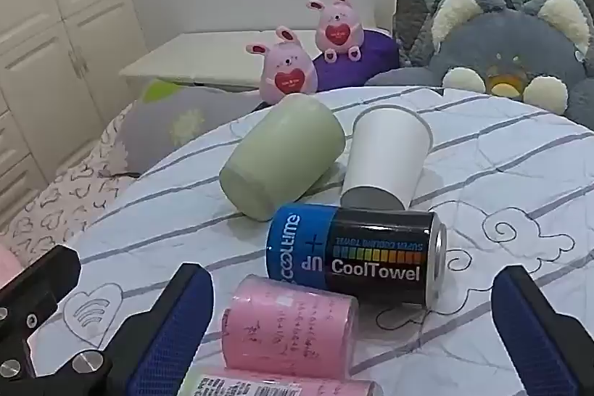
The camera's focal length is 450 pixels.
1. Suppose a haze effect is added that grows stronger toward the bottom of the picture; which of the pink jar or the white cup at x=386, y=160 looks hazier?
the pink jar
2. If your eyes travel down the frame, which of the white cup at x=386, y=160 or the pink jar is the final one they meet?
the pink jar
3. If the pink jar were mistakenly moved to exactly where the white cup at x=386, y=160 is, would it shift to the right or left?
right
4. When the white cup at x=386, y=160 is spotted after the pink jar during a straight side-to-side glance across the photo, toward which side, right or left, is the glance moving?
right
